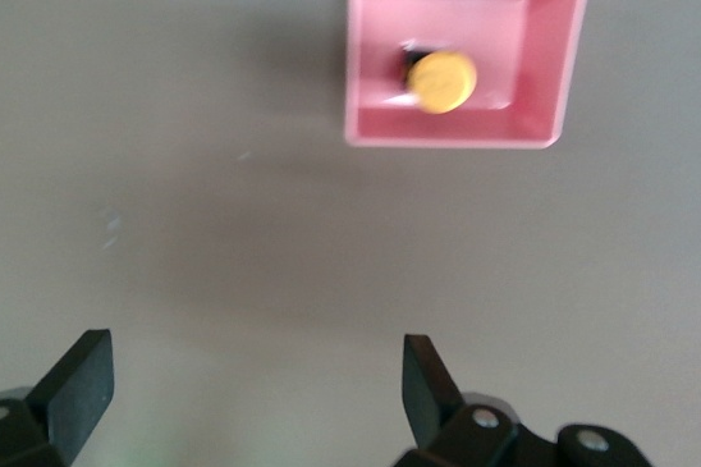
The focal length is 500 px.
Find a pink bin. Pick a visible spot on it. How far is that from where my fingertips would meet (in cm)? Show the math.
Where the fingertips would meet: pixel (262, 346), depth ≈ 16.4 cm
Pink bin: pixel (367, 74), depth ≈ 40.0 cm
Ahead = object depth - fingertip depth = 40.0 - 16.4 = 23.6 cm
Right of the fingertips ≈ 7.0 cm
Down from the fingertips ≈ -13.3 cm
Total distance = √(ahead² + right² + down²) = √(23.6² + 7.0² + (-13.3)²) = 28.0 cm
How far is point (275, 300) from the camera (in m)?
0.485
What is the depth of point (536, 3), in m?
0.361
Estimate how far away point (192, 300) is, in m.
0.490
